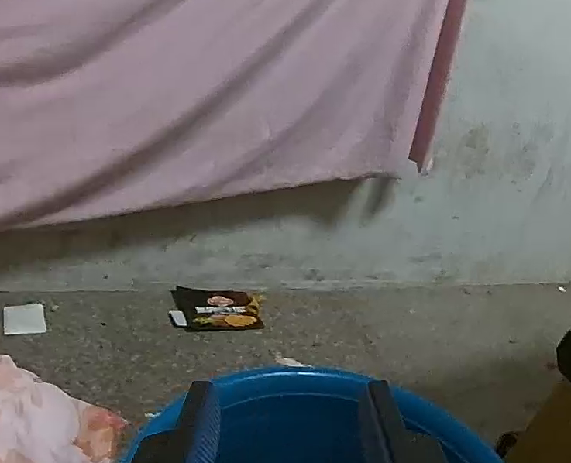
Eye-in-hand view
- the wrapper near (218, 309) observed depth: 1137 millimeters.
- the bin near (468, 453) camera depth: 284 millimeters.
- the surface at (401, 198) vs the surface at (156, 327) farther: The surface at (401, 198).
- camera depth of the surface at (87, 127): 819 millimeters.
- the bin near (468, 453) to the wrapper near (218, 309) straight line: 902 millimeters.
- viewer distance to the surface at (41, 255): 980 millimeters.
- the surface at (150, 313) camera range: 1060 millimeters.
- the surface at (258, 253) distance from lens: 1194 millimeters.
